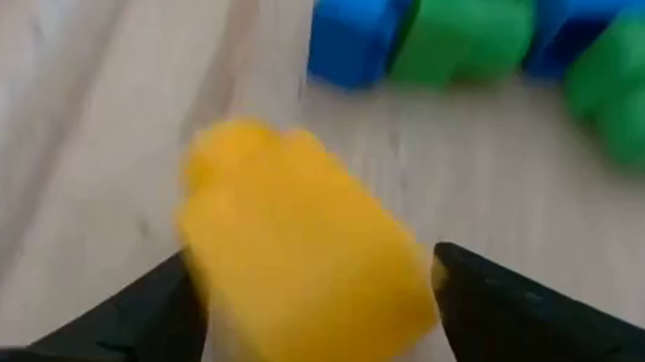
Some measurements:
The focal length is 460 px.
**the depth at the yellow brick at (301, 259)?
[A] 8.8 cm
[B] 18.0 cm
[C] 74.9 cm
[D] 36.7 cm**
A

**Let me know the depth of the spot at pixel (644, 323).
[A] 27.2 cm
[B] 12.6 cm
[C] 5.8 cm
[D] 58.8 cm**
B

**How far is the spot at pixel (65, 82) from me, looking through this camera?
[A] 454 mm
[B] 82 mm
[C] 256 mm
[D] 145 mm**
D

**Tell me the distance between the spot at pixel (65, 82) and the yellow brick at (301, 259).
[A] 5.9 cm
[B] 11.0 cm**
B

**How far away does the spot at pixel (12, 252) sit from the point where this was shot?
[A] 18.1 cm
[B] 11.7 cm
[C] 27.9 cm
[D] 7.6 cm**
B

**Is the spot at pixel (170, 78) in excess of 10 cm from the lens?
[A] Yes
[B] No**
A

